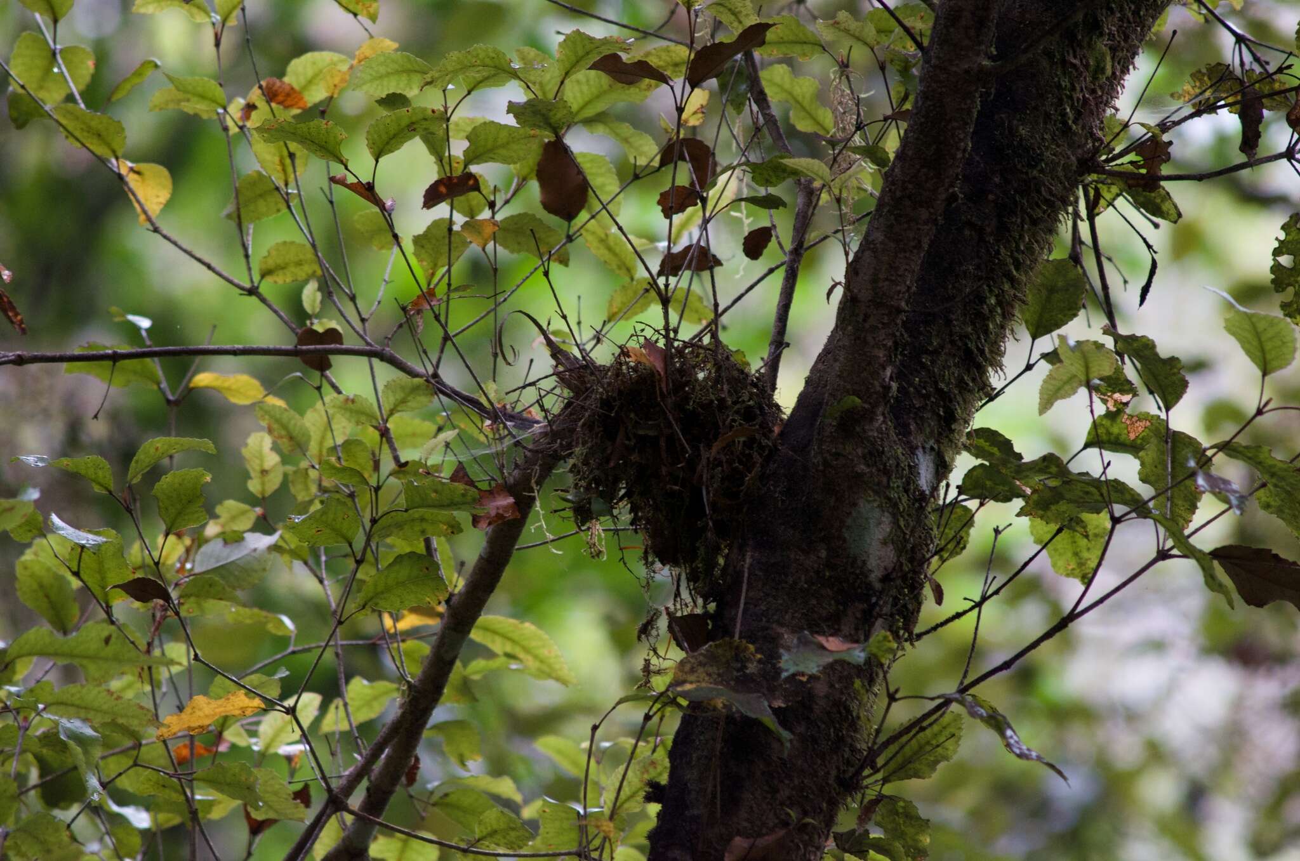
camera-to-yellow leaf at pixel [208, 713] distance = 64.8 cm
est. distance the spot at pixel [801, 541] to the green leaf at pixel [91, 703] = 33.4 cm
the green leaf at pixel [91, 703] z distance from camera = 64.4 cm
